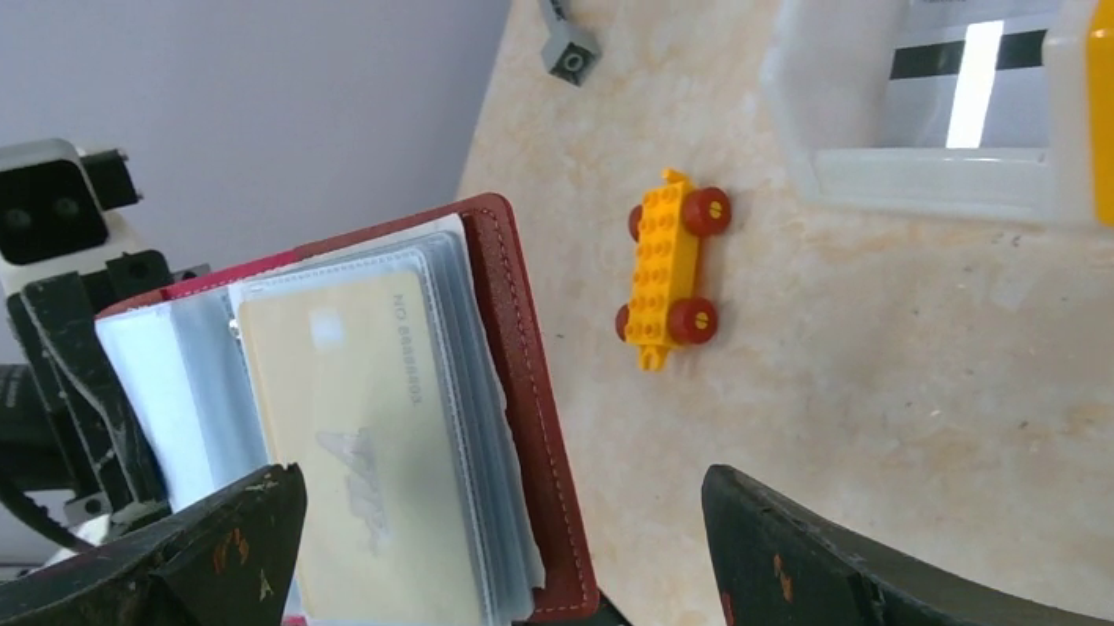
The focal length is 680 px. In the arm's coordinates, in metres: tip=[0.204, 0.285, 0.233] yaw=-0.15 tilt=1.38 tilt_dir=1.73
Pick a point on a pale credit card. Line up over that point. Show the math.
Pale credit card: at (337, 338)
Going straight down, the gripper lands at: (522, 479)
Gap right in the image ≈ -0.015 m
Gap up in the image ≈ 0.030 m
Image right, in the arm's axes = (cos(yaw), sin(yaw)) = (cos(-0.15), sin(-0.15)) = (0.989, -0.149)
Image up, in the arm's axes = (-sin(yaw), cos(yaw)) = (0.149, 0.989)
Move = gap right × image right + gap up × image up = -0.015 × (0.989, -0.149) + 0.030 × (0.149, 0.989) = (-0.010, 0.032) m
Target = tip + move = (0.204, 0.285) + (-0.010, 0.032) = (0.194, 0.317) m
Length of the move = √((-0.010)² + 0.032²) = 0.034 m
Lined up to begin with (within 0.02 m)? 0.034 ≥ 0.02, so no
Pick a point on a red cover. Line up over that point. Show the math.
Red cover: at (568, 596)
Going straight down, the gripper lands at: (522, 479)
Gap right in the image ≈ -0.012 m (as if seen from straight overhead; perspective puts the point's pixel right of the landing spot)
Gap up in the image ≈ -0.024 m
Image right, in the arm's axes = (cos(yaw), sin(yaw)) = (cos(-0.15), sin(-0.15)) = (0.989, -0.149)
Image up, in the arm's axes = (-sin(yaw), cos(yaw)) = (0.149, 0.989)
Move = gap right × image right + gap up × image up = -0.012 × (0.989, -0.149) + (-0.024) × (0.149, 0.989) = (-0.015, -0.022) m
Target = tip + move = (0.204, 0.285) + (-0.015, -0.022) = (0.189, 0.263) m
Length of the move = √((-0.015)² + (-0.022)²) = 0.027 m
Lined up to begin with (within 0.02 m)? 0.027 ≥ 0.02, so no
